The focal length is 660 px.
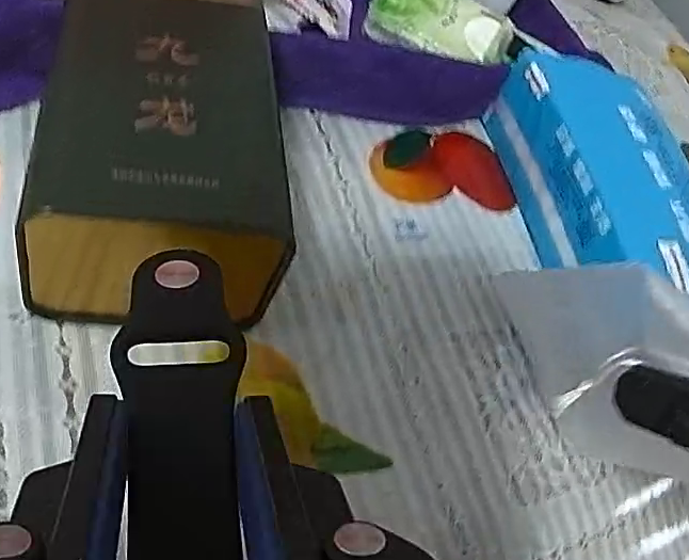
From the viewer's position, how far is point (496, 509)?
226 mm

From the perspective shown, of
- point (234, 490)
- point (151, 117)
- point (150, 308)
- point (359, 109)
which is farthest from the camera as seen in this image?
point (359, 109)

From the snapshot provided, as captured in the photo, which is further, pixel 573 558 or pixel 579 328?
pixel 573 558

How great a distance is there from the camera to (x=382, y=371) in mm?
242

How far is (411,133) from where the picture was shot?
0.321m

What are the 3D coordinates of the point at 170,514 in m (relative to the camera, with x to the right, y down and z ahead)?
(-0.030, 0.043, 0.112)

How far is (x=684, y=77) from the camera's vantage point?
510mm

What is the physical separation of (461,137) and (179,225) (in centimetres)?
20.3

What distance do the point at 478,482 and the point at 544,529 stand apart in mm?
34

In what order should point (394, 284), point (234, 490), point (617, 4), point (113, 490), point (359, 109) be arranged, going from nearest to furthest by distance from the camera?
1. point (113, 490)
2. point (234, 490)
3. point (394, 284)
4. point (359, 109)
5. point (617, 4)

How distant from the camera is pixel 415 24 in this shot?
332 mm

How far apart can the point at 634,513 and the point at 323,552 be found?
218 millimetres

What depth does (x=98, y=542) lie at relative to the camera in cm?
8.0

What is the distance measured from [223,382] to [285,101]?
0.198m

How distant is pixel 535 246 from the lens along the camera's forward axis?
1.012 feet

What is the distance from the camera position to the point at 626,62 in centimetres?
47.3

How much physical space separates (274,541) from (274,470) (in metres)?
0.016

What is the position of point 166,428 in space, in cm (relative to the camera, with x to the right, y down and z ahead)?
(-3.3, 2.9, 12.0)

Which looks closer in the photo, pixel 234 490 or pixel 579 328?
pixel 234 490

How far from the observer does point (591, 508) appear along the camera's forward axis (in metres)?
0.241

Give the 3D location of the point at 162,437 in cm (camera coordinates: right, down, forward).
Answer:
(-3.4, 3.0, 11.9)

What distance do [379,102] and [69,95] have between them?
0.543ft

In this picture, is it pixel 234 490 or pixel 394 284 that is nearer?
pixel 234 490
